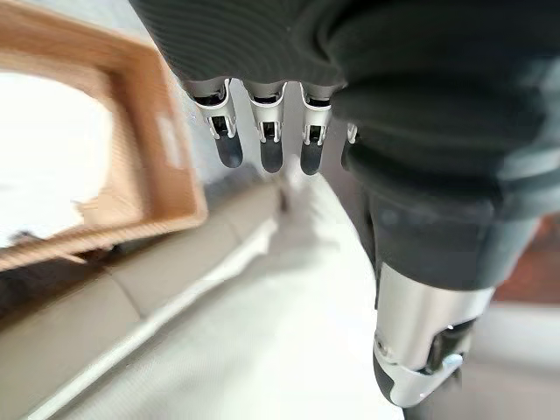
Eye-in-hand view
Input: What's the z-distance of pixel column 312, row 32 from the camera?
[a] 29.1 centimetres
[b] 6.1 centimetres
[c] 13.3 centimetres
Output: b
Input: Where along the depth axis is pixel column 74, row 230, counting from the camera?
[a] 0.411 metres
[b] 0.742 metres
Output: a
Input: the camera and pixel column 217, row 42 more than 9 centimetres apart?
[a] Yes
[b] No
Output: b
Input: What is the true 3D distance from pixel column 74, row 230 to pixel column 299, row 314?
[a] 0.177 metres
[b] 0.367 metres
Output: b
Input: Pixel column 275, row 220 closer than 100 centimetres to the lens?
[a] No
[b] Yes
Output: b
